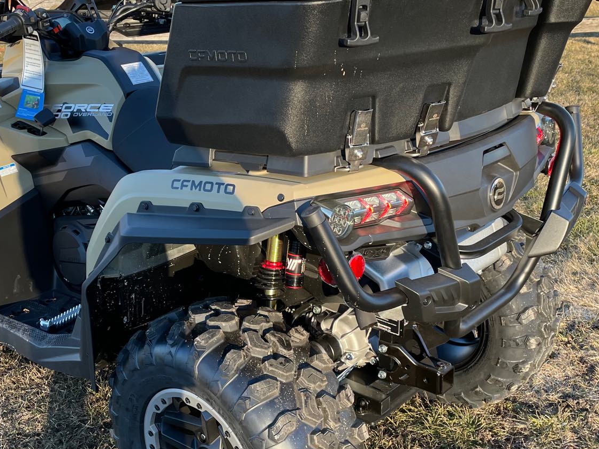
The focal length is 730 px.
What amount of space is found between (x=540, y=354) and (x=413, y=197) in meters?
1.19

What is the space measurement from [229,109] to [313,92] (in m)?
0.24

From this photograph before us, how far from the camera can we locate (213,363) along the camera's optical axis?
6.70 ft

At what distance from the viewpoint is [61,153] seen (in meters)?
3.04

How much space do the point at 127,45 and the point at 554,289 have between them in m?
9.86

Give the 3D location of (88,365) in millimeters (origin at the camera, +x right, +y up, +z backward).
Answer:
(-723, -481, -2474)

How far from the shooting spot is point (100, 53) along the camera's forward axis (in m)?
3.01

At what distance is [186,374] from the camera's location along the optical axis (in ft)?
6.87

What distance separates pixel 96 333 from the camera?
245cm

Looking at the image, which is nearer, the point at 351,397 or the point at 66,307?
the point at 351,397

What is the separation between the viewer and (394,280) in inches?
80.2

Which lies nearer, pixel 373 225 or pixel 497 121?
pixel 373 225

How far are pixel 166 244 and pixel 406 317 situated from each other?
75 cm

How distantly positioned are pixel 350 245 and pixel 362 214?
0.31ft

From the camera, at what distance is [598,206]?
554 centimetres

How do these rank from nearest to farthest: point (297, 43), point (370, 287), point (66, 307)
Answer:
point (297, 43) → point (370, 287) → point (66, 307)

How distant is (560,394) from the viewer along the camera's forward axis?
3.33 metres

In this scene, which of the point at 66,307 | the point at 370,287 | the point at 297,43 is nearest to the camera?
the point at 297,43

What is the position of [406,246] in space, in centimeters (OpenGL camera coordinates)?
(31, -7, -216)

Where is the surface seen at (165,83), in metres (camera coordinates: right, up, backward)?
(-0.37, 0.39, -2.01)

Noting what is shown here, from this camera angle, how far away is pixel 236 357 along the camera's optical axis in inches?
80.4

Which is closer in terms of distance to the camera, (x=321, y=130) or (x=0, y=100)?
(x=321, y=130)

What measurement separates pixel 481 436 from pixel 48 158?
84.4 inches
